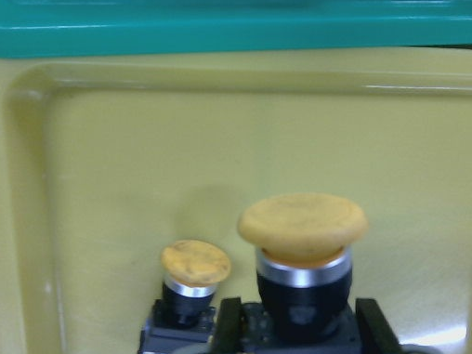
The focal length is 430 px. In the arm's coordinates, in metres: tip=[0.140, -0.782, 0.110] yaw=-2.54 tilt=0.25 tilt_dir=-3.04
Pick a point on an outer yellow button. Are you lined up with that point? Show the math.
Outer yellow button: pixel (303, 229)
Going straight down, the gripper lands at: (299, 327)
Offset right in the picture ≈ -0.003 m
Offset up in the picture ≈ 0.045 m
Picture right, in the arm's axes = (cos(yaw), sin(yaw)) = (cos(-2.54), sin(-2.54)) = (-0.824, -0.566)
Picture up, in the arm's axes = (-sin(yaw), cos(yaw)) = (0.566, -0.824)
Move = offset right × picture right + offset up × picture up = -0.003 × (-0.824, -0.566) + 0.045 × (0.566, -0.824) = (0.028, -0.035) m
Target = tip + move = (0.140, -0.782) + (0.028, -0.035) = (0.168, -0.817) m
Distance to move = √(0.028² + (-0.035)²) = 0.045 m
Lined up (within 0.02 m)? 0.045 ≥ 0.02, so no
